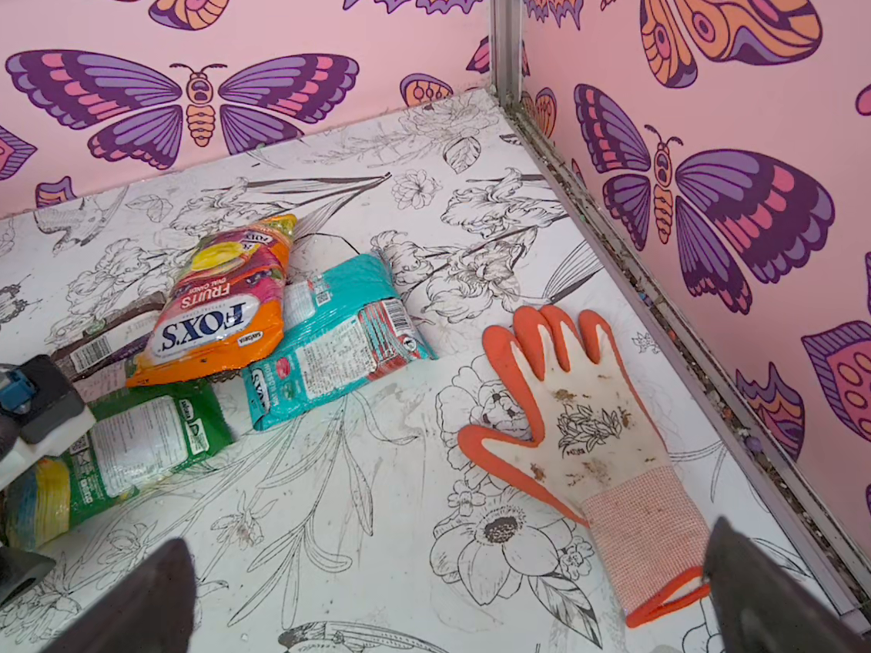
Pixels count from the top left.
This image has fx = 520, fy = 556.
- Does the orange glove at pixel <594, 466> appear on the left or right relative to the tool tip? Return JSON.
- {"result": "right"}
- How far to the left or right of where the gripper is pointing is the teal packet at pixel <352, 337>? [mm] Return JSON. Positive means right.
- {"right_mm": -75}
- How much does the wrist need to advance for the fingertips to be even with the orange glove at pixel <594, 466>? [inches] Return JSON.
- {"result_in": 7.9}
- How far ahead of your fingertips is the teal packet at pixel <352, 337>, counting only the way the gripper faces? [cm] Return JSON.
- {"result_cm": 29.8}
